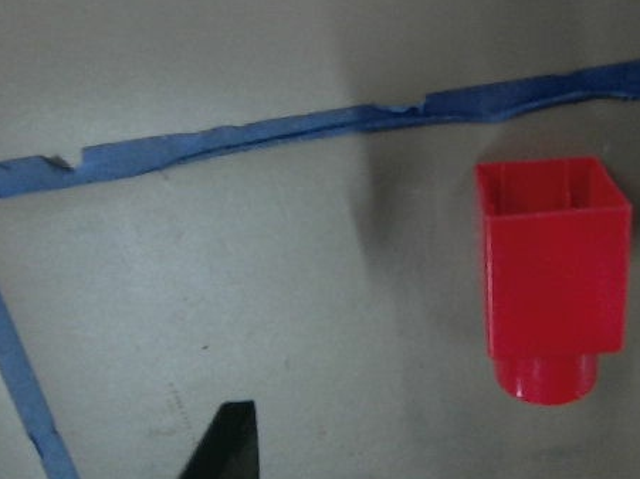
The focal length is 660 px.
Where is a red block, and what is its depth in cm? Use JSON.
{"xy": [555, 214], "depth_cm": 14.1}
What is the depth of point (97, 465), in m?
0.208
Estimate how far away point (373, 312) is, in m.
0.187
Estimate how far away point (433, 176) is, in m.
0.172
